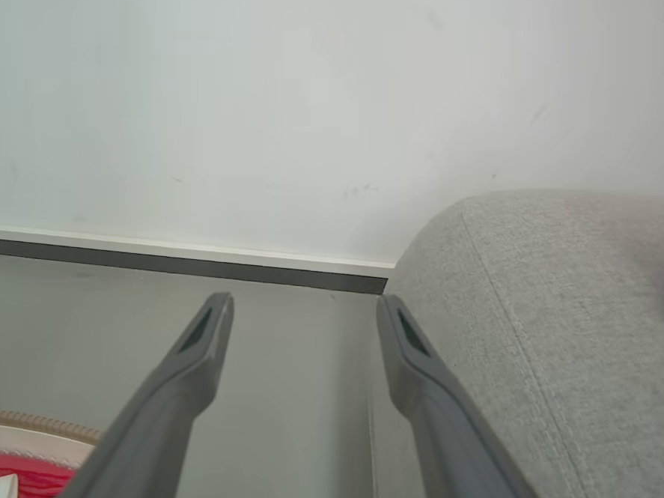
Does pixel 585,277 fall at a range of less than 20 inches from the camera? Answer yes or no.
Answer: yes
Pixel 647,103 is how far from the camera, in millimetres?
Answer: approx. 485 millimetres
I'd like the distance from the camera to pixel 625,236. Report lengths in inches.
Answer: approx. 9 inches
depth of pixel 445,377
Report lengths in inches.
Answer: approx. 3 inches
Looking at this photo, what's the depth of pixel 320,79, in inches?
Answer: approx. 19 inches
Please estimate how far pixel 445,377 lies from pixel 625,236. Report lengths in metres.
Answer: approx. 0.23 metres
